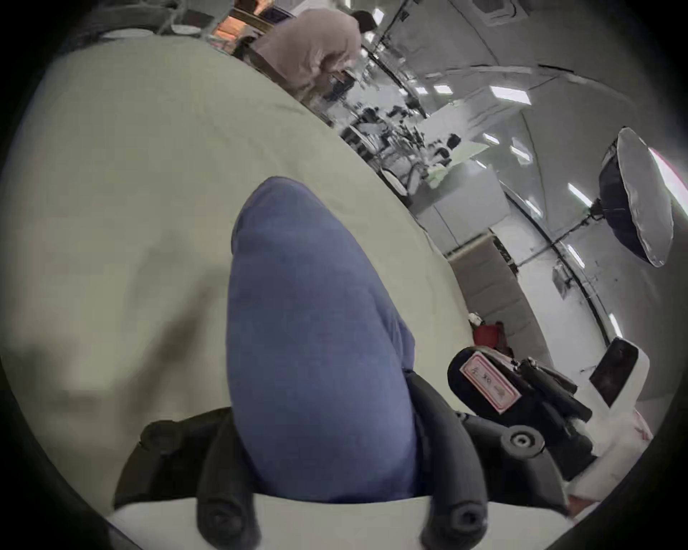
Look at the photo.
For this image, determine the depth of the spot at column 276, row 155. 27.1 cm
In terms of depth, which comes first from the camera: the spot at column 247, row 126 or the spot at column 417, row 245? the spot at column 247, row 126
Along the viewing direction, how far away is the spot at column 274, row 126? 32.3 cm
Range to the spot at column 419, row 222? 317.9 cm
